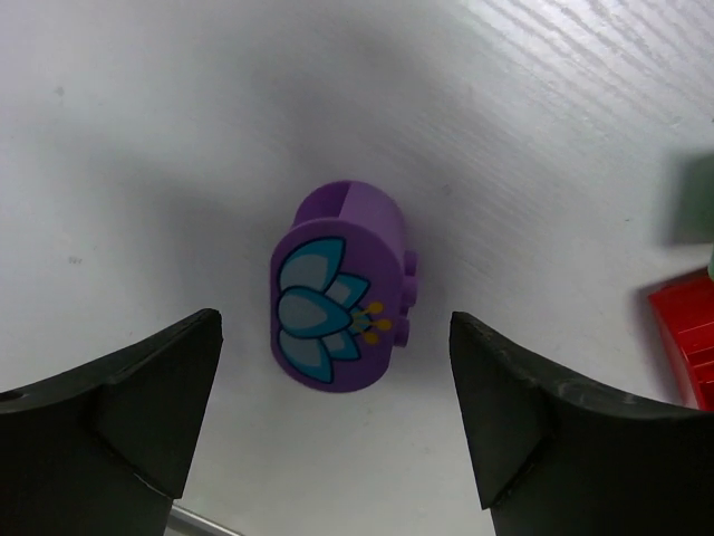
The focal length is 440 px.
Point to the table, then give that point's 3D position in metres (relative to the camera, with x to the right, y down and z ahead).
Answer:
(156, 123), at (-0.063, -0.049, 0.142)

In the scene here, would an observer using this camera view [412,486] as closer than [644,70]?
No

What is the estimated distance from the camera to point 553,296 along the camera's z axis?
15.4 cm

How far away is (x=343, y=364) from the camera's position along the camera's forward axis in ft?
0.47

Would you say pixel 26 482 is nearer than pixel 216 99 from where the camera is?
Yes

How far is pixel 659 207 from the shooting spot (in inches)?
5.27

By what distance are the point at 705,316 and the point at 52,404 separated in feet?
0.56

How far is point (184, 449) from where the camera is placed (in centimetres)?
11.9

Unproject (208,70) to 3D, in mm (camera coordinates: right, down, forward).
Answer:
(-43, -61, 132)

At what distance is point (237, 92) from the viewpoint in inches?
5.26

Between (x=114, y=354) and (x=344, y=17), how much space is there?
0.348ft

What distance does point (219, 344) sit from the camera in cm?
15.1

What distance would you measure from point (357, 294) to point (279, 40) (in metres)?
0.08

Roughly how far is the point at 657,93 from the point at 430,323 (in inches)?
3.91

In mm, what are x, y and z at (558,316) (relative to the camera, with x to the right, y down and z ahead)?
(76, 16, 158)

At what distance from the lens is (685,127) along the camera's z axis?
122 mm

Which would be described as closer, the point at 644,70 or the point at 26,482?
the point at 26,482

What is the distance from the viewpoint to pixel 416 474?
211 mm
